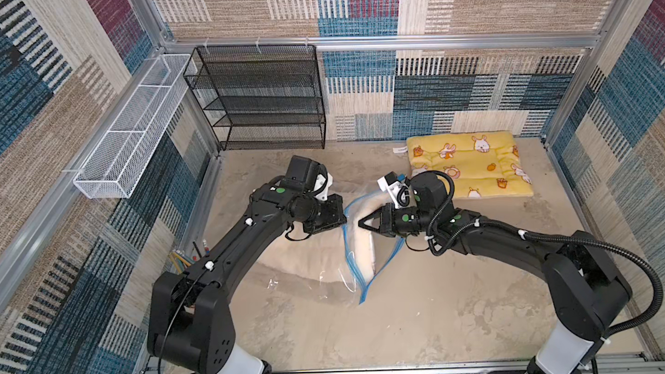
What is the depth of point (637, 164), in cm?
85.7
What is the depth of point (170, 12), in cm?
89.3
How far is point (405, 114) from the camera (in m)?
1.185
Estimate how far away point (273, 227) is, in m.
0.570
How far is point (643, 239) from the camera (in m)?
0.848
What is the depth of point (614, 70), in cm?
92.9
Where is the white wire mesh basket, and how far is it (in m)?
(117, 164), 0.719 m
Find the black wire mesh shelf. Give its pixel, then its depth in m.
(255, 97), 1.108 m
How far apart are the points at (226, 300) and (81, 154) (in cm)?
48.5
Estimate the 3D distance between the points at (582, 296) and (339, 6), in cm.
81.7
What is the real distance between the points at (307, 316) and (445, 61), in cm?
80.1
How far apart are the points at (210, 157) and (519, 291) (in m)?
1.084
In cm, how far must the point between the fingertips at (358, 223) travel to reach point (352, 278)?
12.7
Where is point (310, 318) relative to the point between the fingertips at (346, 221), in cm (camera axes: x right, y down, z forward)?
-9.0, 23.9, 0.6
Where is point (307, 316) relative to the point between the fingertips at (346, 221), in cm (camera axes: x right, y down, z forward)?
-9.7, 23.7, 1.1
